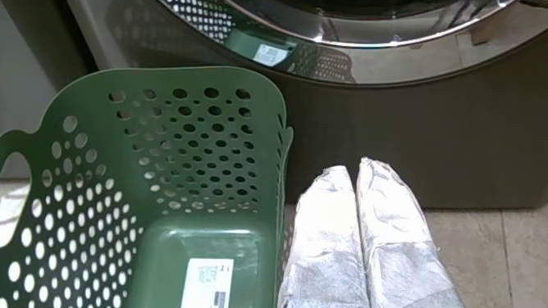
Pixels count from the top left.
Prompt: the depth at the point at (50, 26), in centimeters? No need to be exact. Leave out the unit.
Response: 70

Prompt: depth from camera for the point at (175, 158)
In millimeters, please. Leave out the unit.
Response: 760

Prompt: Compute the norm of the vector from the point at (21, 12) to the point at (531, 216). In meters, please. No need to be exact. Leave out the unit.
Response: 0.78

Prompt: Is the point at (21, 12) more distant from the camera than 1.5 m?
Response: No.

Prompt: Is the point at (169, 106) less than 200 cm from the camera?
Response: Yes.

